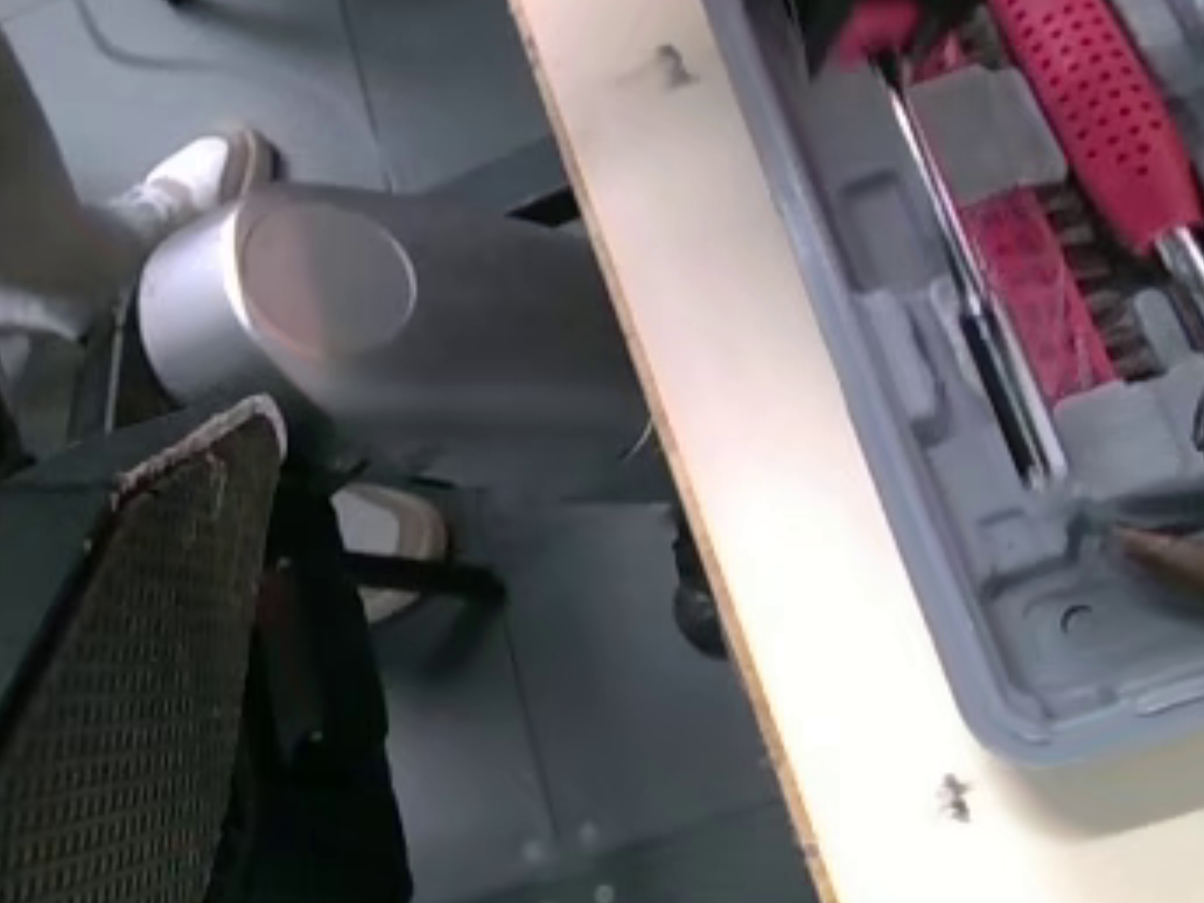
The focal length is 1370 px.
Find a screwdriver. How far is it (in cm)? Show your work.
Pixel: (1111, 117)
Edge pixels: (1091, 198), (1181, 151)
Size in the image = √((1181 - 1091)² + (198 - 151)²) = 102 px
Real size ≈ 2.0 cm
Depth = focal length × real size / size in the image = 1370 × 2.0 / 102 = 26.9 cm
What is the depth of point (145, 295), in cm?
42.9
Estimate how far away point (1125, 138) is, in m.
0.28
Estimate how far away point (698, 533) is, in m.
0.30
